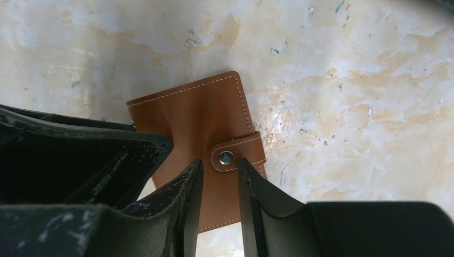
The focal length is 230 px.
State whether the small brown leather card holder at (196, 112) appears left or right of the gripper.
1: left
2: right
1
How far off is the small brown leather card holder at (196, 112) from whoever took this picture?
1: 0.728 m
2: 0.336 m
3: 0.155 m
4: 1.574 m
3
